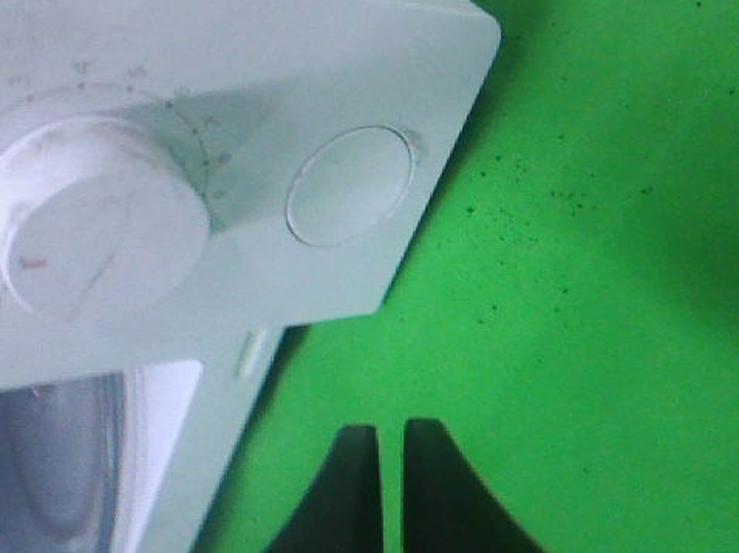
- Would a block dropped immediately to the image-left of the round white control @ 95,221 crowd the space between the round white control and the round button @ 351,184?
= no
- Would 'it's to the right of the round button @ 351,184' be a correct hint for locating the round white control in this photo?
= no
